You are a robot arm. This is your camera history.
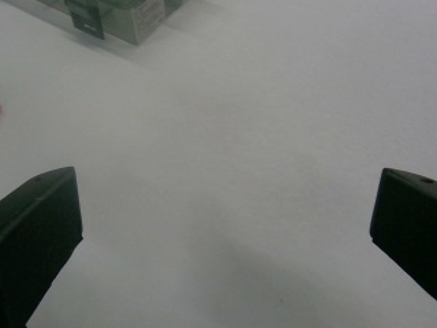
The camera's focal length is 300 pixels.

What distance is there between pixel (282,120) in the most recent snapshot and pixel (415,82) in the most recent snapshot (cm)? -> 10.1cm
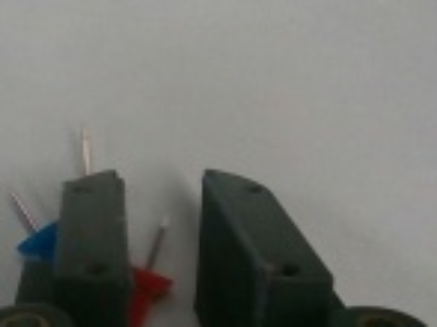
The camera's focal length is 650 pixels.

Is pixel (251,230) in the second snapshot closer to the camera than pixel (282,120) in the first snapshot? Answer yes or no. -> yes
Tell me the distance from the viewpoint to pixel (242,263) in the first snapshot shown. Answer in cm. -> 14.9cm
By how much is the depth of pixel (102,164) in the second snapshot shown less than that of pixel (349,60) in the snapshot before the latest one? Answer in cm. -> 10.3cm
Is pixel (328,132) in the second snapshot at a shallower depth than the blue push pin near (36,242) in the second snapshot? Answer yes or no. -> no
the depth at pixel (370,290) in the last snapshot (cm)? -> 11.6cm
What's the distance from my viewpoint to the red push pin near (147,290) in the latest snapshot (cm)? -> 10.4cm
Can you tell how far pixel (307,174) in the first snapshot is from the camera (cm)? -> 17.4cm
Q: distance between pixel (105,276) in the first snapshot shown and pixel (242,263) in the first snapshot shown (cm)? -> 6.8cm
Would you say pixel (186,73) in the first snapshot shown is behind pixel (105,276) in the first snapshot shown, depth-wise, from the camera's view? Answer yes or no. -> yes
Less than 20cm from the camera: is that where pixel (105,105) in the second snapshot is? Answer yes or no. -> yes
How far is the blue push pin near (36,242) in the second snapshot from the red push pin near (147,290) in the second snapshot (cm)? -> 2.1cm
